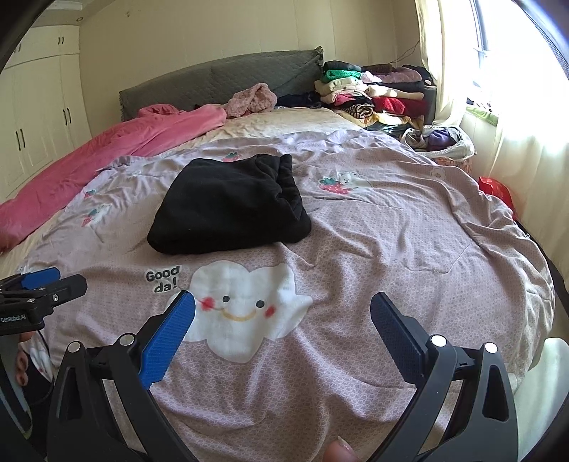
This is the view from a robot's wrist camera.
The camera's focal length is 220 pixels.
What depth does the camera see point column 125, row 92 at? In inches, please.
60.7 inches

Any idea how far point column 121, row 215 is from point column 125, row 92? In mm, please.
2369 millimeters

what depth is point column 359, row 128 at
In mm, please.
870 millimeters

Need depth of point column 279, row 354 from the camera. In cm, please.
15.4 centimeters

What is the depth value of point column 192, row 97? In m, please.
1.717 meters

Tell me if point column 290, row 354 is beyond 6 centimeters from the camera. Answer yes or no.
yes

